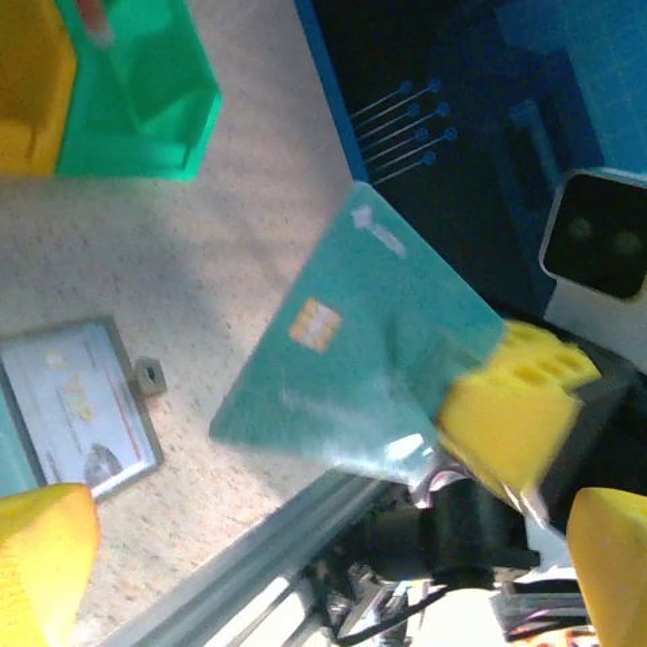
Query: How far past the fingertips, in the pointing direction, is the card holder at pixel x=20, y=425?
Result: 144 mm.
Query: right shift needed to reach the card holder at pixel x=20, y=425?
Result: No.
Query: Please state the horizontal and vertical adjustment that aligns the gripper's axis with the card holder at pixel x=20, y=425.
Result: 159 mm left, 95 mm down.
